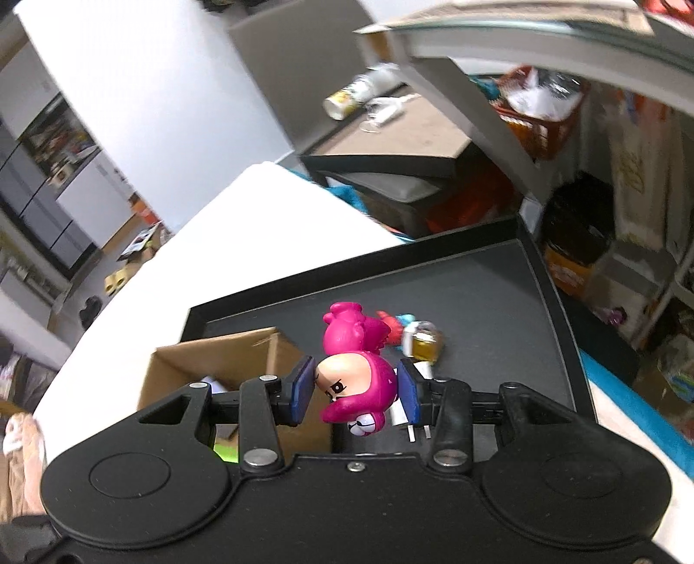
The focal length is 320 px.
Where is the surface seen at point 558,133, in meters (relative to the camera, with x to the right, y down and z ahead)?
(0.272, -0.207, 0.340)

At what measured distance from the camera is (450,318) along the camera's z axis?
27.9 centimetres

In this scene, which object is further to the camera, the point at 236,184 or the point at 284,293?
the point at 236,184

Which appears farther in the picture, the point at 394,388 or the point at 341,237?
the point at 341,237

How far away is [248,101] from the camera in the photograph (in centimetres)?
133.2

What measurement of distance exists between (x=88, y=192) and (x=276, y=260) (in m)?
2.555

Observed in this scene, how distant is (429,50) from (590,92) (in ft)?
1.233

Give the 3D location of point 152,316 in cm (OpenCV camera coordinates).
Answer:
(-35.8, 5.2, 48.4)

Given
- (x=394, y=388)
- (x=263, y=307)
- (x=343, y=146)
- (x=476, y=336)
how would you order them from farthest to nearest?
(x=343, y=146) > (x=263, y=307) > (x=476, y=336) > (x=394, y=388)

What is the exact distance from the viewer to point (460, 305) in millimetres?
282

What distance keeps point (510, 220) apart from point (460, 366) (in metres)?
0.144

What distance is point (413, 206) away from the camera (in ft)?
1.466

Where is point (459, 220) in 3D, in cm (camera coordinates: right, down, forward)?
(19.4, -12.6, 58.1)

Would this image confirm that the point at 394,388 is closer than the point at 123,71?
Yes

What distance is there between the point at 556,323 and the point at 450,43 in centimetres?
23.0

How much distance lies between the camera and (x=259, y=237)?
0.482 meters

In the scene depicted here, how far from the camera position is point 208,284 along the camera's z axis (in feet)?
1.529

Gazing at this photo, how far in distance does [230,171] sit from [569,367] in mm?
1633

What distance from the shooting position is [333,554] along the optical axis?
0.113ft

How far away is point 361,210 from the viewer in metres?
0.525

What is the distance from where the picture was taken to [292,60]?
63.4 cm

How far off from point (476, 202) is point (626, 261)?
0.453m

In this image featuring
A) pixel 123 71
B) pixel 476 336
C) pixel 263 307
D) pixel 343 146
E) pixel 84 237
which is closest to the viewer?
pixel 476 336
